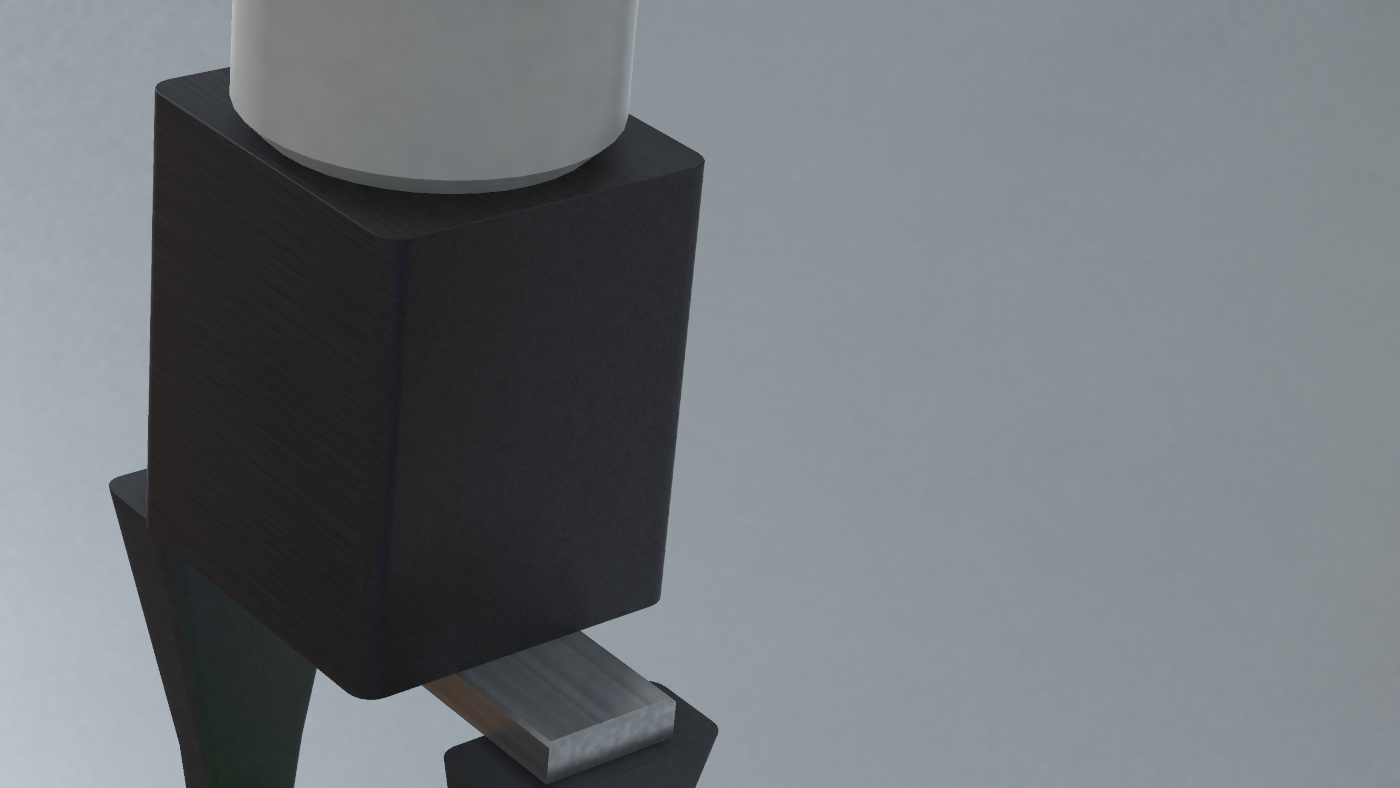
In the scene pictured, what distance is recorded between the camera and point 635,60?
103.6 centimetres

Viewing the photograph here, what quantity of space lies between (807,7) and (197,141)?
0.688 metres

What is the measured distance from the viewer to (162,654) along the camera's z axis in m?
0.451

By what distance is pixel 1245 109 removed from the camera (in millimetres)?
1000

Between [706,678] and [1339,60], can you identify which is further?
[1339,60]

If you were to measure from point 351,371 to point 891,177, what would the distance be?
0.606m

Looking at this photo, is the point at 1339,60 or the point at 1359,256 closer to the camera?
the point at 1359,256

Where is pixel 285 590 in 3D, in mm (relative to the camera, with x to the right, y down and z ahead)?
(-49, 23, 397)

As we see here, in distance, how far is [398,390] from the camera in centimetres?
37.3

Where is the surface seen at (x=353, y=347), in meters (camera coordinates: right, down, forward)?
(-0.038, -0.005, 0.373)

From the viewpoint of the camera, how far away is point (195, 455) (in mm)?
406

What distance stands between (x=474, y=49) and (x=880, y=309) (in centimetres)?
54.8

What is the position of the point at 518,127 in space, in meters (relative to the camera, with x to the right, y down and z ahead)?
(-0.020, -0.029, 0.371)

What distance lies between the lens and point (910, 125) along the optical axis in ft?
3.268

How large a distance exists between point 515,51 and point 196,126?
0.145ft

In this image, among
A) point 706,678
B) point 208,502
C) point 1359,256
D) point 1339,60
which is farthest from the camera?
point 1339,60

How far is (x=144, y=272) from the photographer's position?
93.3cm

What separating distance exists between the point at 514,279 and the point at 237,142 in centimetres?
3.6

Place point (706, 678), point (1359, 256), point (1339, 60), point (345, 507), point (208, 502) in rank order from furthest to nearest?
point (1339, 60) > point (1359, 256) > point (706, 678) > point (208, 502) > point (345, 507)

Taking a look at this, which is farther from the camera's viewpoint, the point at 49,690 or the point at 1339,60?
the point at 1339,60

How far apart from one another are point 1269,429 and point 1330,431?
1.5cm

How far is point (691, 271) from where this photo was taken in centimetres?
39.6

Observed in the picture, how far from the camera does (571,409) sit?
1.285ft
